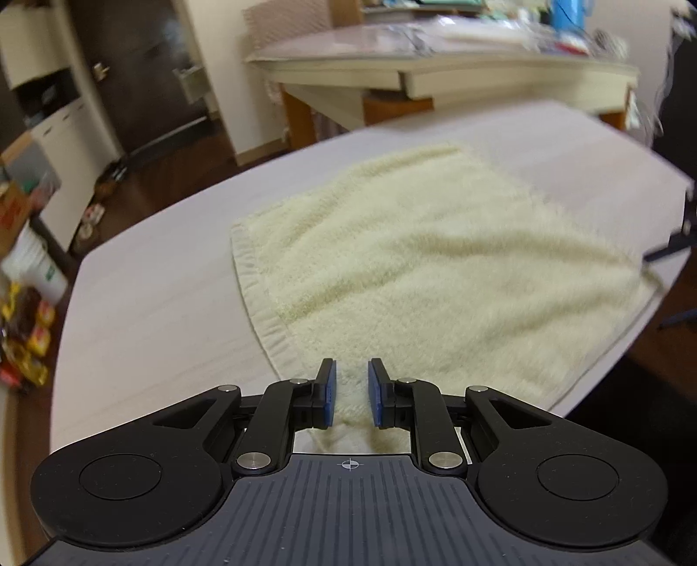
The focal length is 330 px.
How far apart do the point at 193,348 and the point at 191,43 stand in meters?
3.095

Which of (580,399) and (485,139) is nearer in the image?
(580,399)

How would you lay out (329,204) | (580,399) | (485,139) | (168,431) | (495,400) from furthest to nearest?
(485,139), (329,204), (580,399), (495,400), (168,431)

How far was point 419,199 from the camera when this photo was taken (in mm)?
287

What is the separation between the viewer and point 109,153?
2310 mm

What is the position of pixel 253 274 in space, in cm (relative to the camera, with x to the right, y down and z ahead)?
(-7.9, -1.1, 25.6)

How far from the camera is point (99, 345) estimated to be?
231 millimetres

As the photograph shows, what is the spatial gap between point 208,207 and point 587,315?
1.246 feet

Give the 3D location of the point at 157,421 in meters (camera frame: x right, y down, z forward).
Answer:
(-0.052, 0.036, 0.071)

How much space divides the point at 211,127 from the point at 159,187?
35.71 inches

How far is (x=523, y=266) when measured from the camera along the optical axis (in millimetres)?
221

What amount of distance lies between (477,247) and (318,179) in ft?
0.614

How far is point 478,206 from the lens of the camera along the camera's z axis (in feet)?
0.878

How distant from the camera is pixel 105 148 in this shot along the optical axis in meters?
2.231

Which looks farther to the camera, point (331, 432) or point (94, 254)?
point (94, 254)

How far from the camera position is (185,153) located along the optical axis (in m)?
2.225

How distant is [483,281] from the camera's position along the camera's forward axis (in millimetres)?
217

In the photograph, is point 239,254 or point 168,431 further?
point 239,254

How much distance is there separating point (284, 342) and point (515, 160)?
0.314 m

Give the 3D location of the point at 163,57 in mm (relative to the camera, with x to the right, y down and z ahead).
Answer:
(-1714, -2115, 2048)

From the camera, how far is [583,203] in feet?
0.849

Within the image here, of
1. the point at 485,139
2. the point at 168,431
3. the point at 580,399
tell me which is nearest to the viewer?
the point at 168,431

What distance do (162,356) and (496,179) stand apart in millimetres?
344
